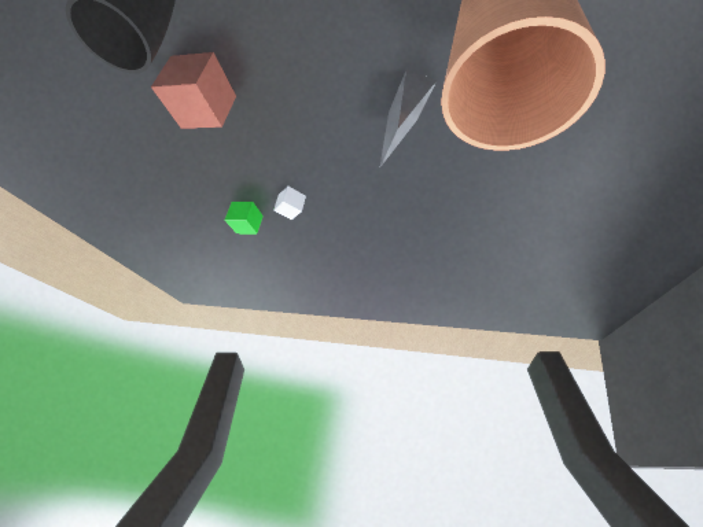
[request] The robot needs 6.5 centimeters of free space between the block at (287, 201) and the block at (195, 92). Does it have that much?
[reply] Yes
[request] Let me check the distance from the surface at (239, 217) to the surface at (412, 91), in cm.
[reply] 27.1 centimeters
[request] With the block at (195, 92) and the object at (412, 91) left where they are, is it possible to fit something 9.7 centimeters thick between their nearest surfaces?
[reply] Yes
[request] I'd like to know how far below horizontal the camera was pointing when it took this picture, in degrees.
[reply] 27°
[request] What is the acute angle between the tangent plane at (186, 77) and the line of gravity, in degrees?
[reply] 1°
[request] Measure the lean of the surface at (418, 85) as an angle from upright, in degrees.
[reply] 0°
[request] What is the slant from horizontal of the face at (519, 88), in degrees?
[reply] 84°
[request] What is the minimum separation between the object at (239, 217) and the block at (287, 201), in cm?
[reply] 4.3 centimeters
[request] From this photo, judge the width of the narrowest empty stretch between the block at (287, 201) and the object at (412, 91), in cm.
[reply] 15.7 centimeters
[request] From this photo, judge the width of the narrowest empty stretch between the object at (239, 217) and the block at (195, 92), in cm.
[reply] 14.9 centimeters
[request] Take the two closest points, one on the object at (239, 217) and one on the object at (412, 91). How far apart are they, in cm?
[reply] 22.4 centimeters
